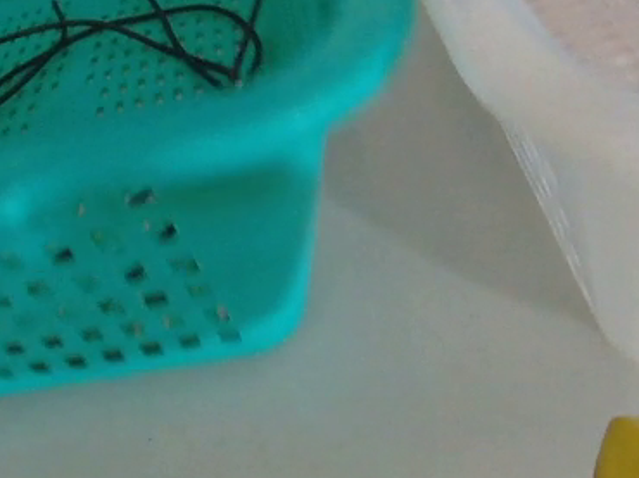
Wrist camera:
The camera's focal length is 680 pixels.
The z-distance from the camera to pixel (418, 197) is 22.3 cm.
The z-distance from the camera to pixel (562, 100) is 8.4 cm.
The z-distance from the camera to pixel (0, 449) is 18.4 cm.
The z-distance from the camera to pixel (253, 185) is 11.1 cm.
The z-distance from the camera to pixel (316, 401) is 18.0 cm.
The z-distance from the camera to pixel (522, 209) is 21.3 cm.
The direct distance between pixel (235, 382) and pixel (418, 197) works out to 8.4 cm.
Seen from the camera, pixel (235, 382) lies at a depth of 18.7 cm.
